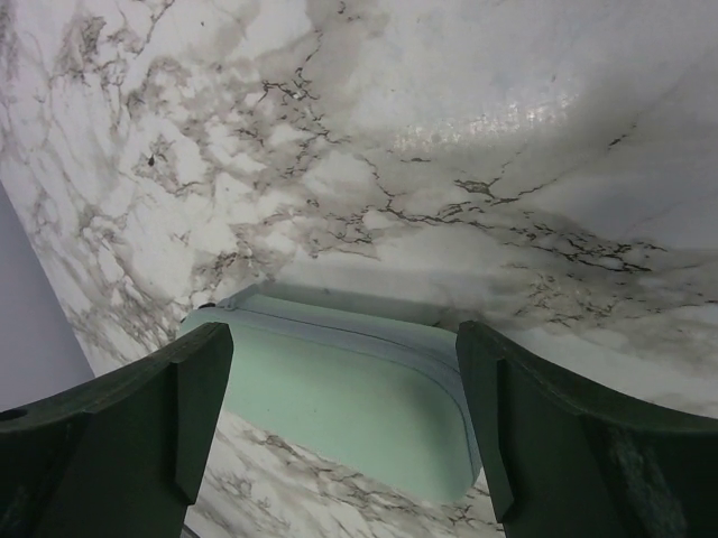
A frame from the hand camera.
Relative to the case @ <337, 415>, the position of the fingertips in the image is higher.
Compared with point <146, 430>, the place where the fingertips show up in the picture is higher.
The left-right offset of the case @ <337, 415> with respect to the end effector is 5 mm to the left.
